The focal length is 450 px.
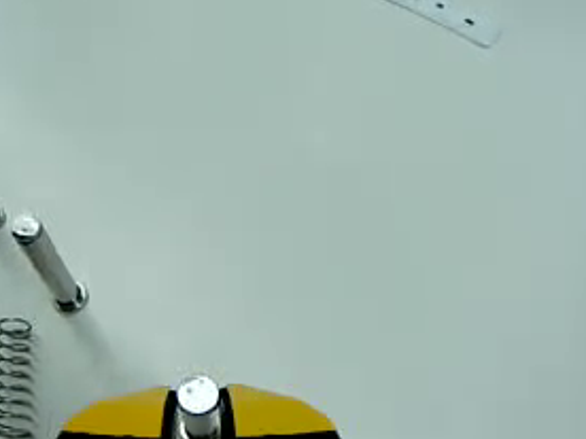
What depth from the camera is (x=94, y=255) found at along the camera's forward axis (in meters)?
0.202

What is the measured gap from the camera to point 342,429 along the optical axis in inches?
6.69

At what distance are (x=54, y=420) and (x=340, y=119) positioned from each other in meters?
0.229

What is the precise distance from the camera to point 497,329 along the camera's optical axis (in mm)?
202

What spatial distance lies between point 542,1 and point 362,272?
48.0cm

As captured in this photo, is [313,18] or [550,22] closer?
[313,18]

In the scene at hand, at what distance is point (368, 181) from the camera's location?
24.8 cm

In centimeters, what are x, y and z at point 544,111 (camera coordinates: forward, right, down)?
(31.1, 20.6, -7.9)

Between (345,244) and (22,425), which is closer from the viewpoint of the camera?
(22,425)

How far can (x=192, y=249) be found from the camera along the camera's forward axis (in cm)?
21.1

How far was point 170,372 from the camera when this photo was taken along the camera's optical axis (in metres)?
0.175

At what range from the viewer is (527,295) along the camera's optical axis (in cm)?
21.4

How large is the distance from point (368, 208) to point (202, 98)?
5.02 inches

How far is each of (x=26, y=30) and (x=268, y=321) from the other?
0.327 meters

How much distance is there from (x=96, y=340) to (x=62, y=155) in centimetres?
12.0

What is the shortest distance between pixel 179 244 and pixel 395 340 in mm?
112

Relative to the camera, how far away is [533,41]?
38.1 centimetres

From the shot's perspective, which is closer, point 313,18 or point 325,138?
point 325,138

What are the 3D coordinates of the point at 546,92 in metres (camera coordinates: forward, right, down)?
(0.329, 0.223, -0.100)

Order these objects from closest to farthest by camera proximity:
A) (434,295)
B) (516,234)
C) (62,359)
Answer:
(62,359)
(434,295)
(516,234)

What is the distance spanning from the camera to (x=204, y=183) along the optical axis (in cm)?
23.6

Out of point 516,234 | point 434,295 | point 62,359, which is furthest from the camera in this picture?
point 516,234

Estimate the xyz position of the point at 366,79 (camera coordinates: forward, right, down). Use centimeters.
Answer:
(30.5, 5.4, -9.7)
